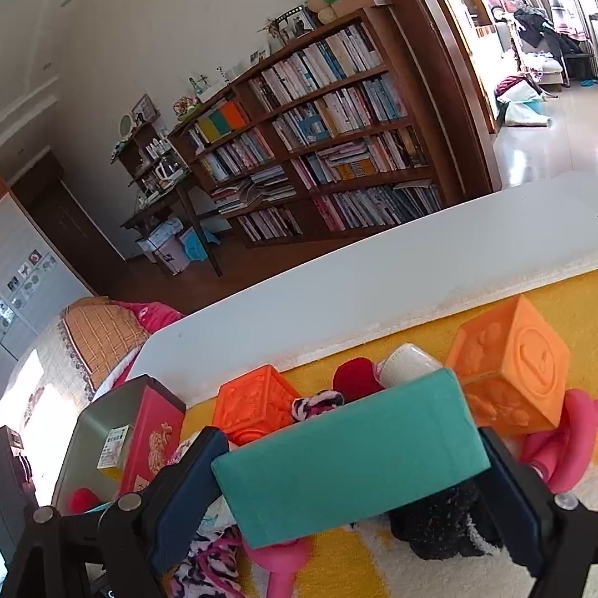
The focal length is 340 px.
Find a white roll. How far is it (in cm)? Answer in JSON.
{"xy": [404, 365], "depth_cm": 21.3}
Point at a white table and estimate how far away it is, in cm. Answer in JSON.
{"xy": [410, 259], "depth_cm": 36.2}
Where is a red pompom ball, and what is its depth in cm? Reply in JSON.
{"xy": [354, 378], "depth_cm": 23.5}
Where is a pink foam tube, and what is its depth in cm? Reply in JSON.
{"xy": [576, 431], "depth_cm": 13.7}
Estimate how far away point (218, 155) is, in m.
1.870
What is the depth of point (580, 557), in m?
0.048
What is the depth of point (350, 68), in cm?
109.7
